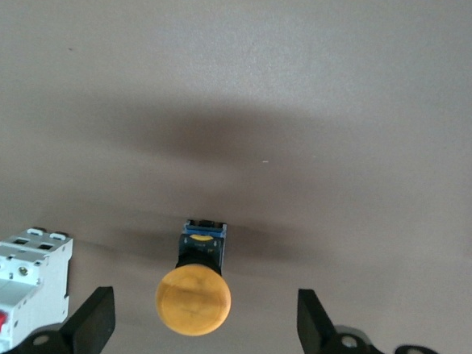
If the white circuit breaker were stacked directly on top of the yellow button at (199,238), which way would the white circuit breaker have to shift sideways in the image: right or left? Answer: Right
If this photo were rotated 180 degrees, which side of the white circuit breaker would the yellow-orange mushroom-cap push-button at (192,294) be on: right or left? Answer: Left
